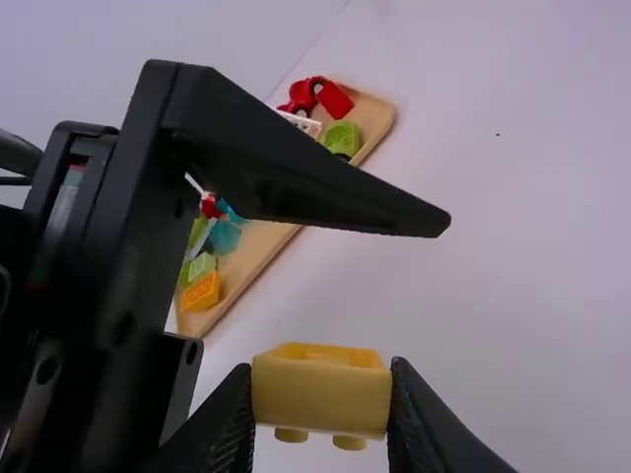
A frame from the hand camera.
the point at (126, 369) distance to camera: 10.4 centimeters
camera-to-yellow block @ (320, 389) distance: 8.8 centimeters
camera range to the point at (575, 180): 25.7 centimeters
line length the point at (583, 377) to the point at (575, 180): 13.0 centimeters
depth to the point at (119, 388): 10.3 centimeters
